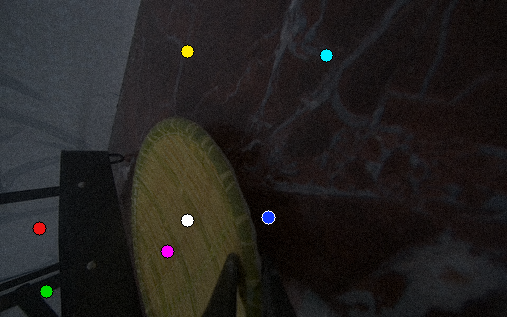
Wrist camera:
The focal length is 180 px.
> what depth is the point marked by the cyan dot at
7.9 centimetres.
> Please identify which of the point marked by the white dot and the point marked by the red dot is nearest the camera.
The point marked by the white dot.
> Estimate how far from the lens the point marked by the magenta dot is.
16.5 centimetres.
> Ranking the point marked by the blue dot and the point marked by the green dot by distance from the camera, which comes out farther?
The point marked by the green dot.
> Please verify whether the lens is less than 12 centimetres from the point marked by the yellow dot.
Nope.
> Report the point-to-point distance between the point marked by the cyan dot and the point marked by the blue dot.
8.1 centimetres.
